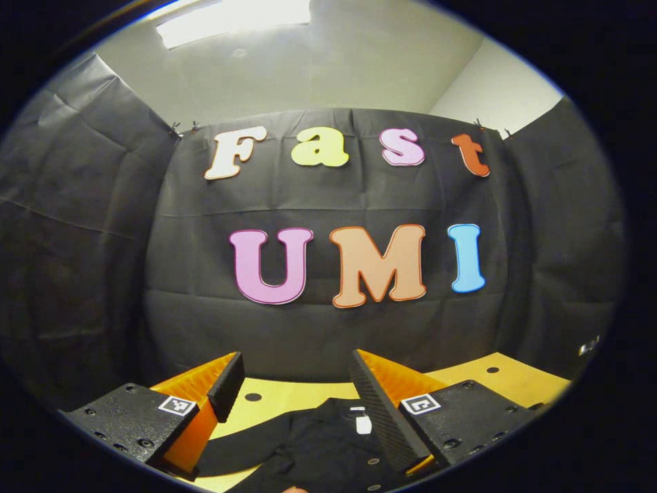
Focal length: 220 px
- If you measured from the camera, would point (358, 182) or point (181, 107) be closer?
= point (358, 182)
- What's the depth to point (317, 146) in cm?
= 79.1
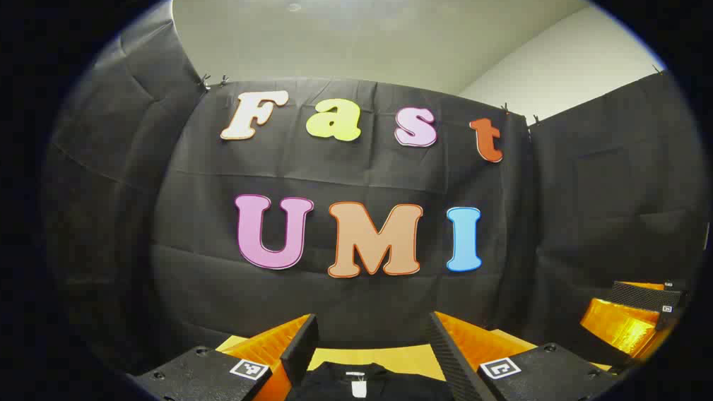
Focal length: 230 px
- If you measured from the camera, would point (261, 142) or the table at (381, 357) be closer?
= table at (381, 357)
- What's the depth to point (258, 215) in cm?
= 75.6
